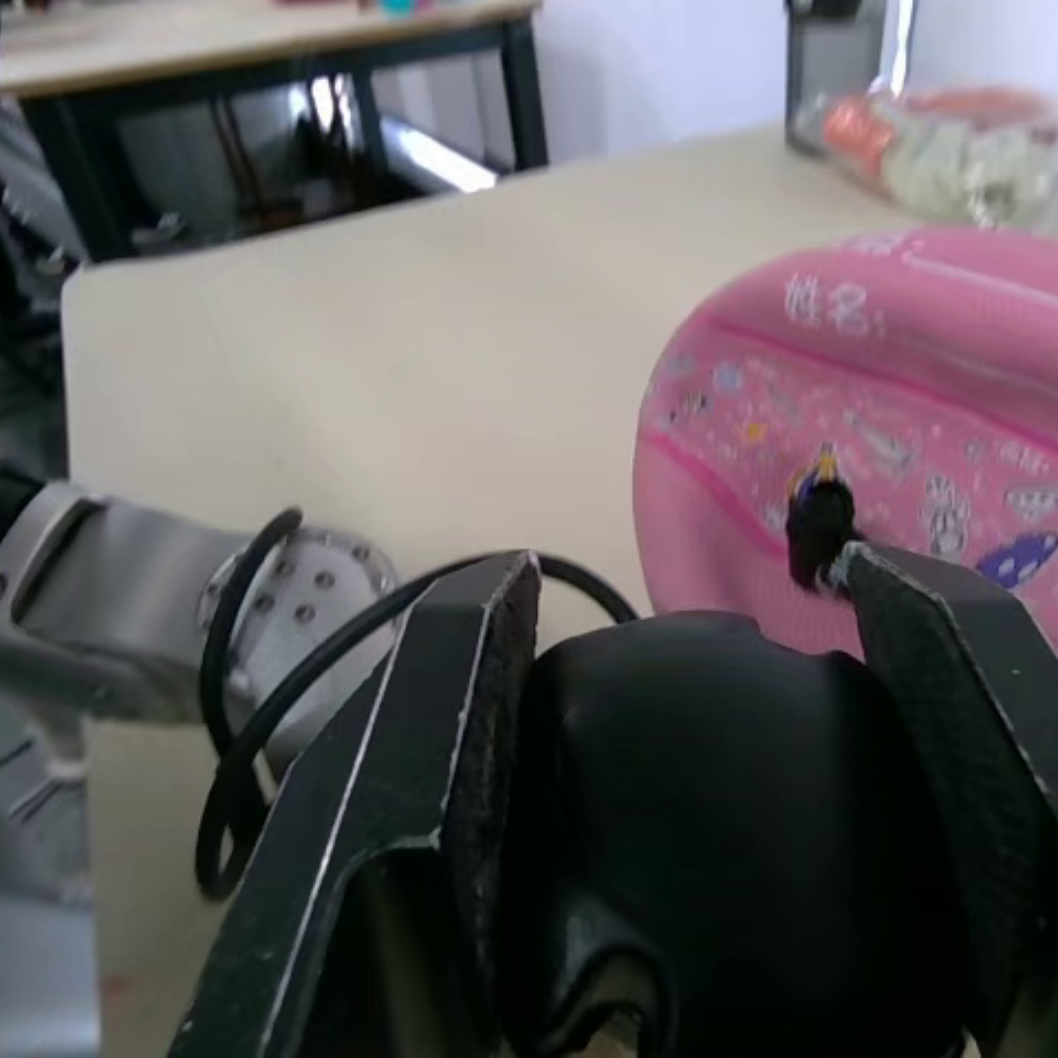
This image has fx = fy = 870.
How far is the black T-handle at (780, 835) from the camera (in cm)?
6.9
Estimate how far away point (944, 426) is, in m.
0.222
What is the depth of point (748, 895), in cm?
6.2
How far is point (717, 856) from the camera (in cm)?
6.4
